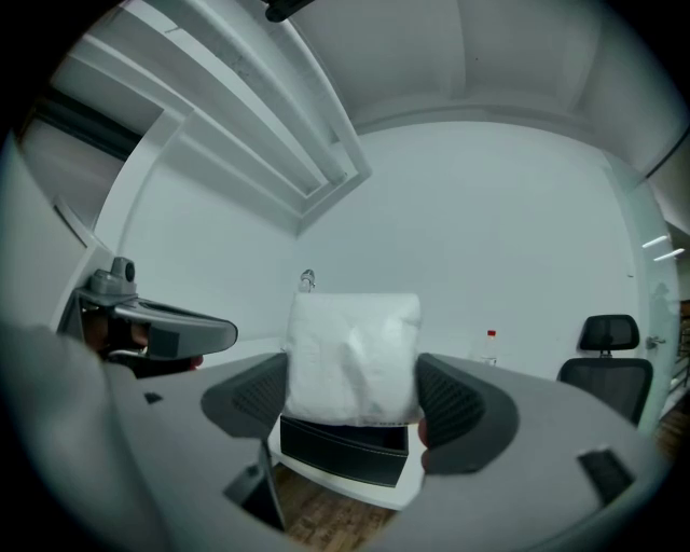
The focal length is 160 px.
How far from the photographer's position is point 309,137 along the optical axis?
0.729 m

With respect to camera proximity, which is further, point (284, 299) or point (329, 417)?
point (284, 299)

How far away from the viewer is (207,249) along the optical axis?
0.621 m

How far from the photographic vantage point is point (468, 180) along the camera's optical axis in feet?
2.305

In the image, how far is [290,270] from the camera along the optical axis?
3.599 ft

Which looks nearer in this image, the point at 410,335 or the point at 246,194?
the point at 410,335

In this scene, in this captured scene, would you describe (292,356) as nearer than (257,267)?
Yes

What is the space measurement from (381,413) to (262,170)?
1.204 metres

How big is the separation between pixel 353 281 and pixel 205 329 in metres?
0.788

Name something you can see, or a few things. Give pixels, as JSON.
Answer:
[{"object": "container", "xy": [346, 452]}]

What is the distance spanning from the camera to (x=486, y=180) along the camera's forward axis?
0.656m

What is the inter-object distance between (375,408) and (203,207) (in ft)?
3.109

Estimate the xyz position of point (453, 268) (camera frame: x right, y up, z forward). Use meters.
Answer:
(0.481, 0.024, 0.673)

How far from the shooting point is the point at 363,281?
2.778 feet

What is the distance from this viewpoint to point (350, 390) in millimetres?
75

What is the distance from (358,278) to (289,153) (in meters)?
0.913

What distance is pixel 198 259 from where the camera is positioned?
58.5 centimetres

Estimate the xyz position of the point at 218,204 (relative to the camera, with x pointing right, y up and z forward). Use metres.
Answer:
(-0.651, 0.350, 0.647)
